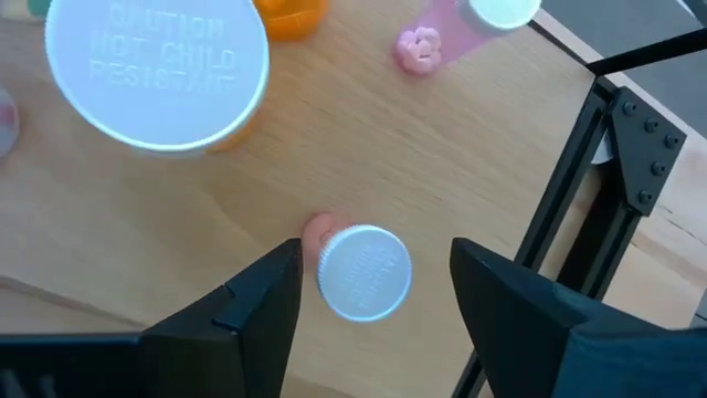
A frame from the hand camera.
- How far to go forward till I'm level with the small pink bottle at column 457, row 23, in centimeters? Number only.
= 3.1
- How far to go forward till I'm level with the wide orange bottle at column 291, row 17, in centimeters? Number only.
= 6.0
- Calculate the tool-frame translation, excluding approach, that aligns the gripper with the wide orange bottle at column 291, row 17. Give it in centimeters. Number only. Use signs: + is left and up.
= 3.5, 7.3
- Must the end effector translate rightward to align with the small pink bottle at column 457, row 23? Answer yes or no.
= yes
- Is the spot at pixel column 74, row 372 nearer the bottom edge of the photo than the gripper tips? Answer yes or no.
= yes
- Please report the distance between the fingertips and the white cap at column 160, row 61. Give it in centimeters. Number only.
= 7.8
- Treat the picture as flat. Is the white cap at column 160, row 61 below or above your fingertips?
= above
